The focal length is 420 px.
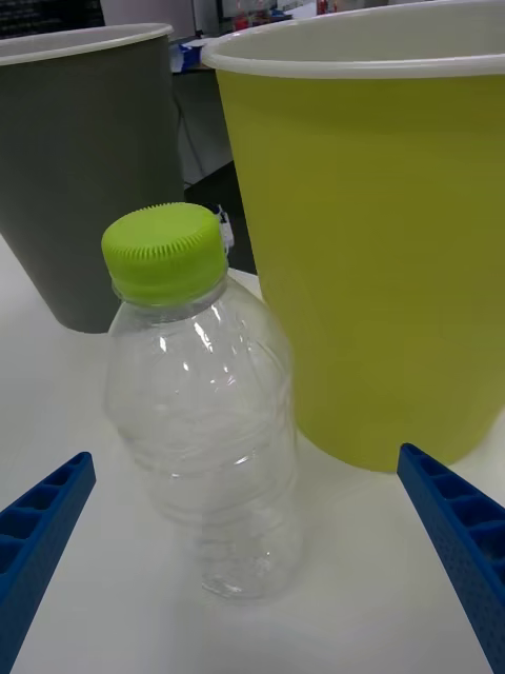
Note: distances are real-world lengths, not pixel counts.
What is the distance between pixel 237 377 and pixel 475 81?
0.324 feet

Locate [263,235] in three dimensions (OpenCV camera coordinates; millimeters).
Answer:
(7, -50, 196)

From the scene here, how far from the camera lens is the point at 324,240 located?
16.4 cm

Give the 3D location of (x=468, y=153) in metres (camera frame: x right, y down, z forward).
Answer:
(0.064, -0.054, 0.119)

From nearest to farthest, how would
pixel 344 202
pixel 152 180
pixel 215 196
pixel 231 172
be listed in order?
1. pixel 344 202
2. pixel 152 180
3. pixel 215 196
4. pixel 231 172

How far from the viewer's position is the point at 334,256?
16.5 centimetres

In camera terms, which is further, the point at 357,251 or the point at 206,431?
the point at 357,251

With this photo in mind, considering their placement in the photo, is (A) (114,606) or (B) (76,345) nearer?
(A) (114,606)

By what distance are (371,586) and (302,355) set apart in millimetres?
129

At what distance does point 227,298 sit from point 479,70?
0.280 ft

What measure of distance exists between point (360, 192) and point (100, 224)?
245 mm

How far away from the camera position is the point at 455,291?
0.515 ft

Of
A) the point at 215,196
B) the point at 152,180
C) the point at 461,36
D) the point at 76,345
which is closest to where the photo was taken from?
the point at 461,36

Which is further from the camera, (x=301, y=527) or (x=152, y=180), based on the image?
(x=152, y=180)

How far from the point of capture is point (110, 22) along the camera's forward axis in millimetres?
1496

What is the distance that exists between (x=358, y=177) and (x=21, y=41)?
16.37 inches

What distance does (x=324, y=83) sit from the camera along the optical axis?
0.395 feet

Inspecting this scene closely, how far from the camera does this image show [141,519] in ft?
0.857

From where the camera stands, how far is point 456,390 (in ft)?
0.665

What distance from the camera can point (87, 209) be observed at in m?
0.315

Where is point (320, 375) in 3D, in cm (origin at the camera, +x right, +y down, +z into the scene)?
(4.0, 1.9, 22.9)

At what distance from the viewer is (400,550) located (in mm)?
231
